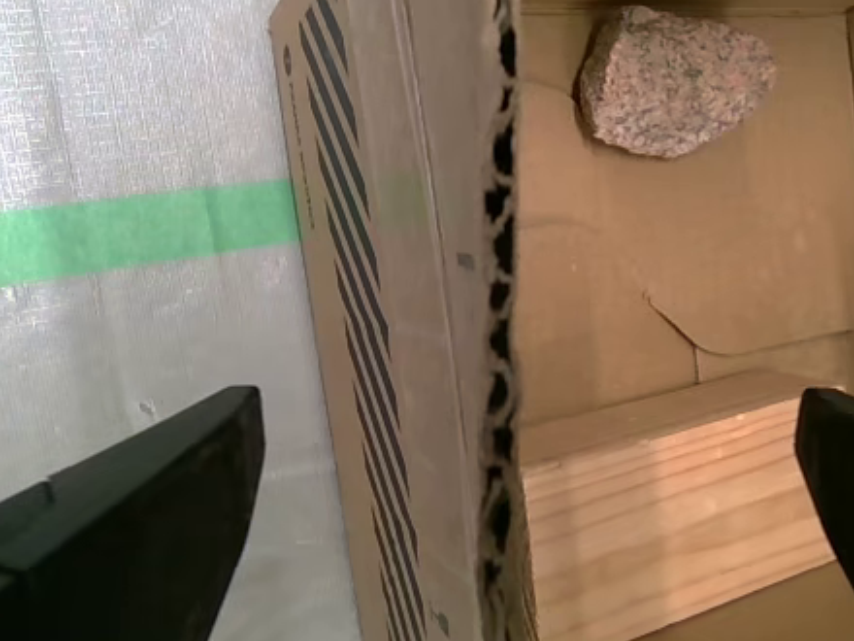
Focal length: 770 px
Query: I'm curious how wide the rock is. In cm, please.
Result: 4.5
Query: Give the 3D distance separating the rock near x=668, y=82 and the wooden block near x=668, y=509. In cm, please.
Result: 13.4
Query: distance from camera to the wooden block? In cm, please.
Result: 23.2
